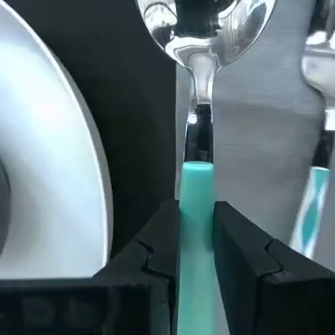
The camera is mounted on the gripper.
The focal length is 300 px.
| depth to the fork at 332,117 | 12 centimetres. |
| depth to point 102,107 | 17 centimetres. |
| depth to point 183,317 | 10 centimetres. |
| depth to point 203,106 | 10 centimetres. |
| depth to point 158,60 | 15 centimetres. |
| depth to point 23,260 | 21 centimetres. |
